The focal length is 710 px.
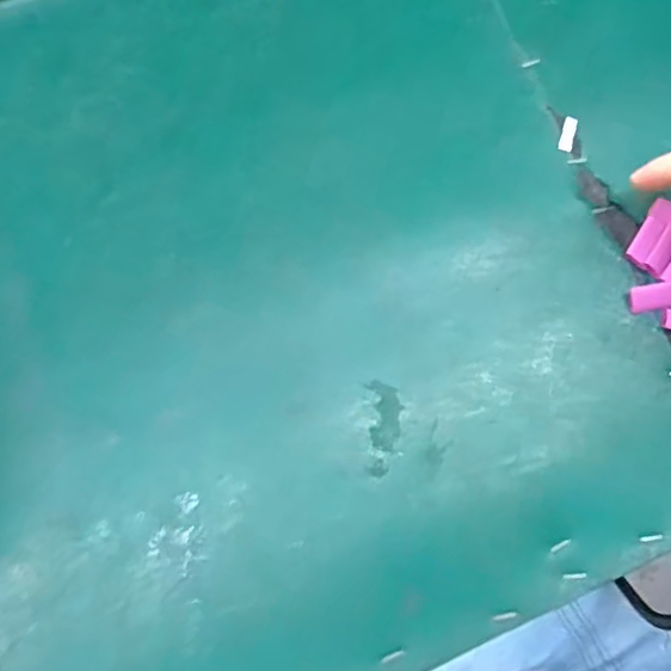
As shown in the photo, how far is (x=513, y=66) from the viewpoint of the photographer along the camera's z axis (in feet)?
1.182

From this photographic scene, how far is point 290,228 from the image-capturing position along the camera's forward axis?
0.355 metres

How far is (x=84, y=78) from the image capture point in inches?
14.84

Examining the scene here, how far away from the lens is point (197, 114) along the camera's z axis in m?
0.371

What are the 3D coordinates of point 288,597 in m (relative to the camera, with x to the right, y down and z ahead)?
(-0.020, 0.113, 0.324)

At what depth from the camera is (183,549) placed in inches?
13.06

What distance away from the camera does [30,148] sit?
1.229ft

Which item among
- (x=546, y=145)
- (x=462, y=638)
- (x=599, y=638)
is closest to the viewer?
(x=462, y=638)

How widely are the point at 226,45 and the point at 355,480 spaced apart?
237 mm

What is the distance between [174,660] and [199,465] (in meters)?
0.080

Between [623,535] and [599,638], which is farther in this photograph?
[599,638]

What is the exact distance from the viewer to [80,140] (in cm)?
37.4

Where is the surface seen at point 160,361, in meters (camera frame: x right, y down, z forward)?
(-0.083, 0.011, 0.351)

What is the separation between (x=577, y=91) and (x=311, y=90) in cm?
14.2

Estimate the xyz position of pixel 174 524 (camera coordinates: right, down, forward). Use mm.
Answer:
(-71, 83, 334)

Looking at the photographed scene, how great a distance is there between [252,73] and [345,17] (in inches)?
2.41

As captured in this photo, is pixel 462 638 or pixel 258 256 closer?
pixel 462 638

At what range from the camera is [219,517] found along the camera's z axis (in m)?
0.334

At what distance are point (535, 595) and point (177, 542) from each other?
0.522 feet

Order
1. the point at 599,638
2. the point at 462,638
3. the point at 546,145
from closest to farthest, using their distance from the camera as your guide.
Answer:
the point at 462,638 → the point at 546,145 → the point at 599,638

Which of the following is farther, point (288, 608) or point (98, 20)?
point (98, 20)

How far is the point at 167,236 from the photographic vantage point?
363 mm

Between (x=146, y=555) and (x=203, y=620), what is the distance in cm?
3.8
